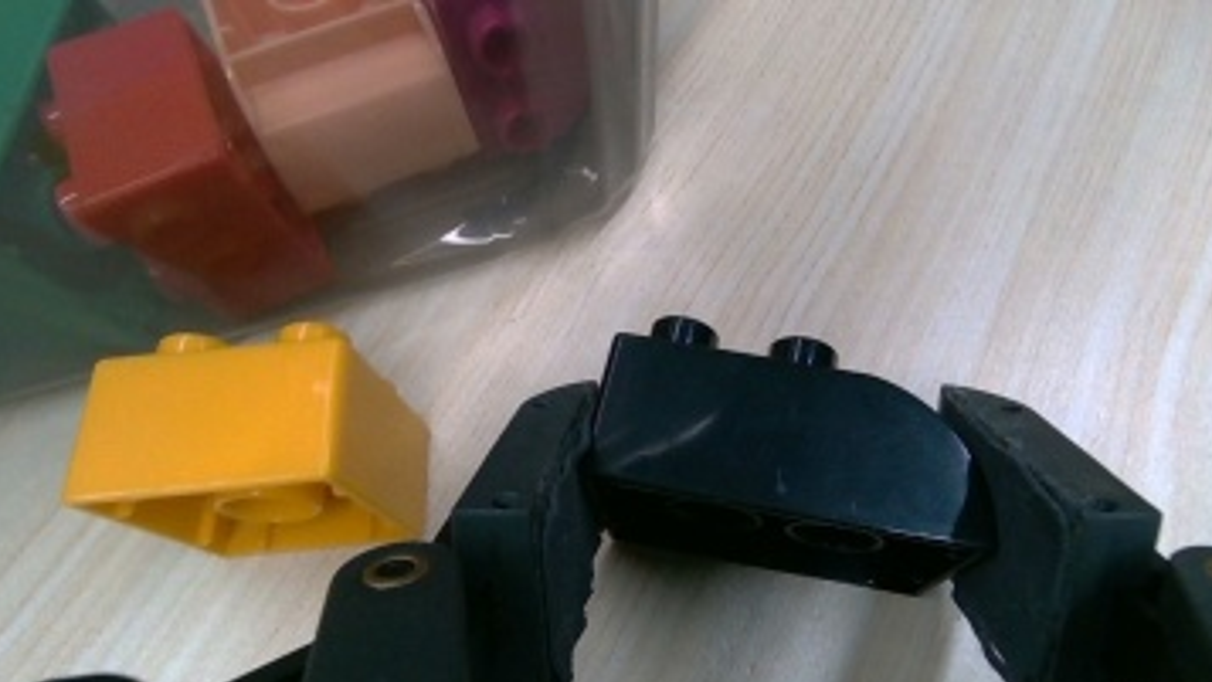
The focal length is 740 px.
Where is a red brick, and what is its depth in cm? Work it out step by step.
Pixel: (174, 167)
Opposite edges: (85, 231), (246, 129)
Span in the image = sqrt((246 - 85)**2 + (231 - 129)**2) = 191 px
Physical span ~ 2.5 cm
Distance = focal length * physical span / span in the image = 740 * 2.5 / 191 = 9.7 cm
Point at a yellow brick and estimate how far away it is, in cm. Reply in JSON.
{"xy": [249, 442], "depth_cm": 8.9}
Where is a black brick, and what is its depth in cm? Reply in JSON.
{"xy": [782, 456], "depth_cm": 8.5}
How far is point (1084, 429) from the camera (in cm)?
12.1
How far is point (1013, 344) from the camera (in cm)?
12.7
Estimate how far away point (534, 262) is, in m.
0.13
